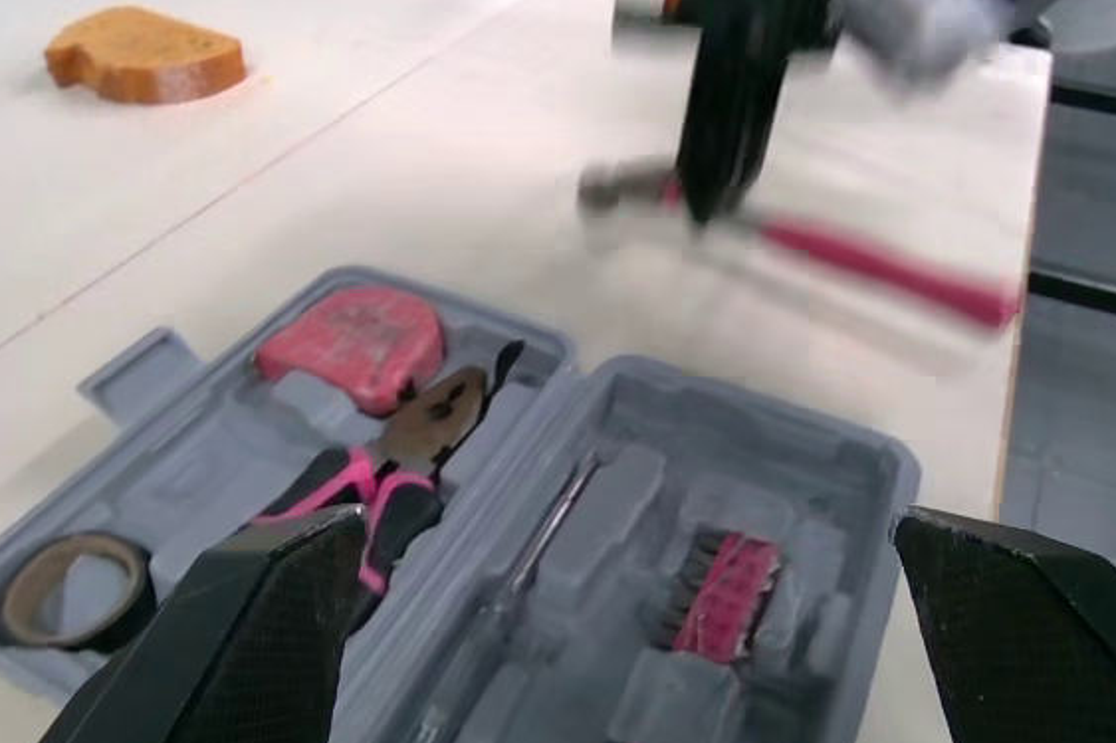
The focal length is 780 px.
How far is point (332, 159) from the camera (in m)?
0.429
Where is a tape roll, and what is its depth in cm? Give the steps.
Pixel: (82, 595)
Edge pixels: (3, 586), (153, 595)
Apparent size = √((153 - 3)² + (595 - 586)²) = 150 px
True size ≈ 4.5 cm
Distance from the camera = focal length · true size / apparent size = 780 · 4.5 / 150 = 23.4 cm
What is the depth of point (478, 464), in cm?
26.2
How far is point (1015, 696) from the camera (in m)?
0.077
